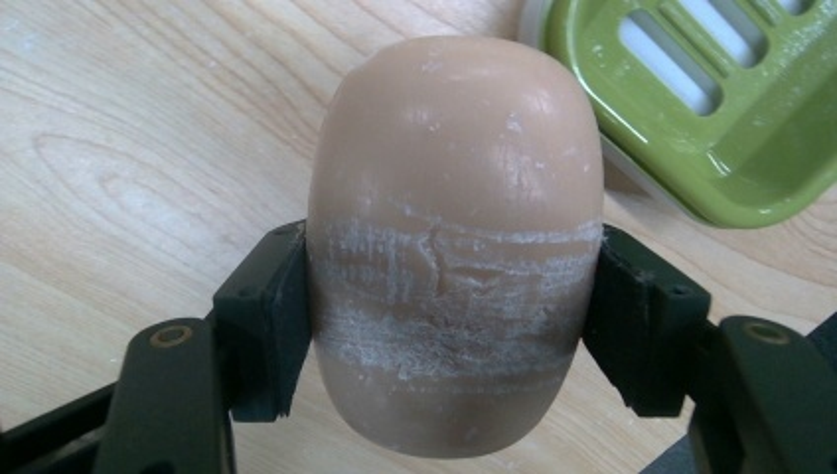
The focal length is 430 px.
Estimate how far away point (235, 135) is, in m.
0.137
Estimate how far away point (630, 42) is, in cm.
12.9
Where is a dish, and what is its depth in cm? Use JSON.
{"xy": [711, 109], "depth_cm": 13.6}
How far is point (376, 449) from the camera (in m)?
0.187
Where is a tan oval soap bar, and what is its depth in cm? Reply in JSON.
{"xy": [455, 245], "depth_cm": 7.0}
